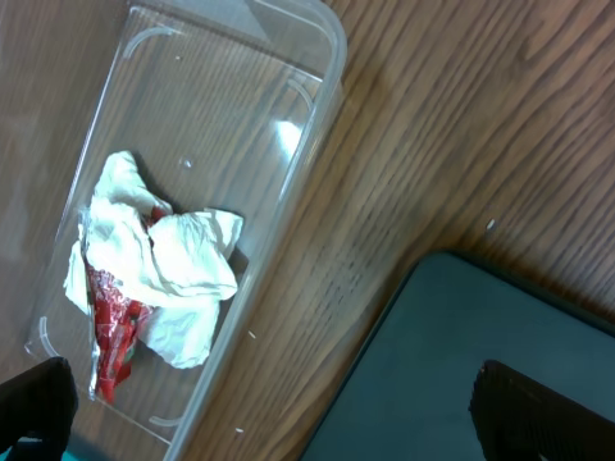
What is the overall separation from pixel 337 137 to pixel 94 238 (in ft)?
0.555

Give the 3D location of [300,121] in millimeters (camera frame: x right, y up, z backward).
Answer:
(-5, 70, -265)

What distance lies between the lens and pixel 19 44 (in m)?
0.216

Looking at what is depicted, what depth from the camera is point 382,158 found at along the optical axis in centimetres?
26.0

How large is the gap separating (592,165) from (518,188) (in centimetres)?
3.8

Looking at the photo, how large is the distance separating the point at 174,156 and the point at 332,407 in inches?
8.00

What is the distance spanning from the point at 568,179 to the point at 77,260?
1.053ft

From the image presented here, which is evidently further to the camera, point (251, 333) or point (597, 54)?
point (251, 333)

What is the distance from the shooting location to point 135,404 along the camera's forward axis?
31.8 centimetres

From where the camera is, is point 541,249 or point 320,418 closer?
point 541,249

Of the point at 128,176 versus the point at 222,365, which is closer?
the point at 128,176

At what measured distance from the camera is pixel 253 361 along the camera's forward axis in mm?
294

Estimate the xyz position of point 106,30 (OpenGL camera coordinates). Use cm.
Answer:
(-13.5, 13.6, -26.8)

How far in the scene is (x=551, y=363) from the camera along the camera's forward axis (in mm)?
254

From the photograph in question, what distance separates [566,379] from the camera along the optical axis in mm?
253

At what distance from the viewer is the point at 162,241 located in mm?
254

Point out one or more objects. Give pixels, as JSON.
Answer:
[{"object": "clear tub", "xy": [301, 90]}]

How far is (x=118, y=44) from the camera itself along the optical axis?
0.280 metres
